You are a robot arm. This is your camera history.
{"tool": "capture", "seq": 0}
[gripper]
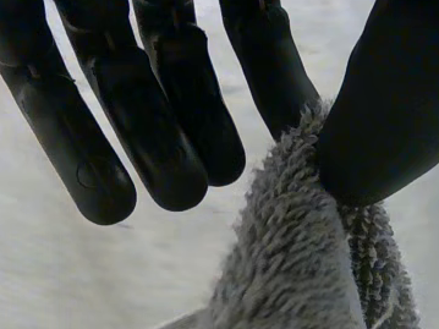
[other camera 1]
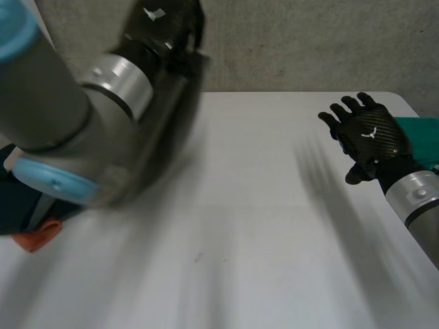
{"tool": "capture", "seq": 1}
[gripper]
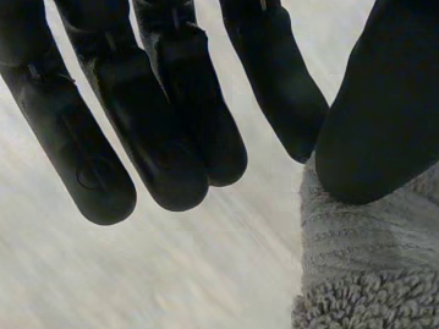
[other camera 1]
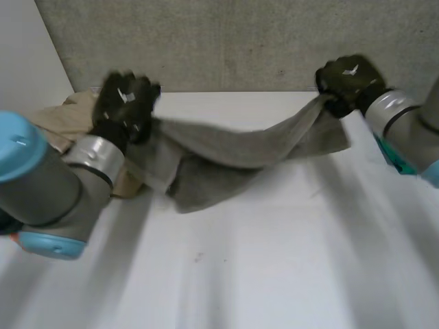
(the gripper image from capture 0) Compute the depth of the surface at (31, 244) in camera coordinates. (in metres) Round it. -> 0.58 m from the camera.
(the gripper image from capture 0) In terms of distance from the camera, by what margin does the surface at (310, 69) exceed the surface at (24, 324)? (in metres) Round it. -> Approximately 0.30 m.
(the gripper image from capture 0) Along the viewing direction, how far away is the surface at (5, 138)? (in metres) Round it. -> 0.61 m.
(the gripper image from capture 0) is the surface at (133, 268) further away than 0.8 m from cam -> no
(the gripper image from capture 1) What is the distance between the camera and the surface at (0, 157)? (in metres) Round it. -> About 0.61 m.
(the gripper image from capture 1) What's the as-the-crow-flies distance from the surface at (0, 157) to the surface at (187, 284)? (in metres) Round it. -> roughly 0.28 m
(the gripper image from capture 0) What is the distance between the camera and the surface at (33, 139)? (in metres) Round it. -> About 0.63 m.
